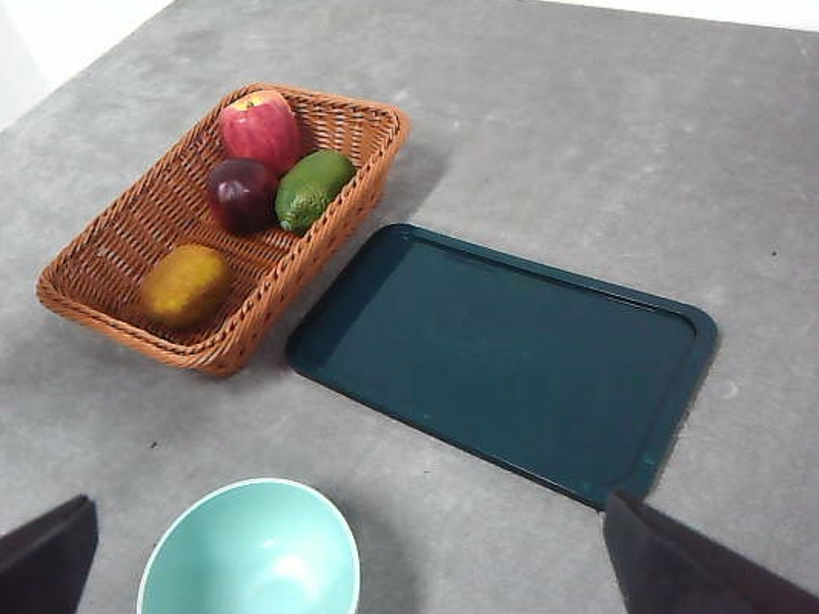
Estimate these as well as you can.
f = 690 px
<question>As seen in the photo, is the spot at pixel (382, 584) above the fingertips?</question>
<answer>no</answer>
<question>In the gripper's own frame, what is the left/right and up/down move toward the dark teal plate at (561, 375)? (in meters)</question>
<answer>0.139 to the right, then 0.110 down</answer>
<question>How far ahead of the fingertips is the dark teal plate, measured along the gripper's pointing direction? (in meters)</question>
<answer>0.316</answer>
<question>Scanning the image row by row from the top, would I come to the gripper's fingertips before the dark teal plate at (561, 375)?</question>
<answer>no</answer>
